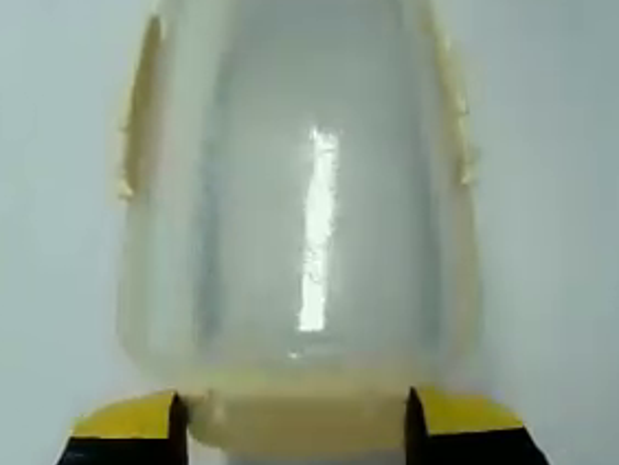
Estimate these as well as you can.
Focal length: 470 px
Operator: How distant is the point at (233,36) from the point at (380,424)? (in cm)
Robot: Around 17.3 centimeters
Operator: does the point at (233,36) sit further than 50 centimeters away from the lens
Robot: Nope
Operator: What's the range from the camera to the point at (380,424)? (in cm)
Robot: Around 11.4 centimeters
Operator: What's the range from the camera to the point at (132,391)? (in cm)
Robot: Around 20.4 centimeters
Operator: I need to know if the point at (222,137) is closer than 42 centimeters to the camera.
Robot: Yep
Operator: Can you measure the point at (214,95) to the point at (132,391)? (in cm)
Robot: Around 14.6 centimeters
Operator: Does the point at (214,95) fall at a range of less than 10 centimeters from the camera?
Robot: Nope
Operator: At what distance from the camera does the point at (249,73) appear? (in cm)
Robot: Around 20.0 centimeters
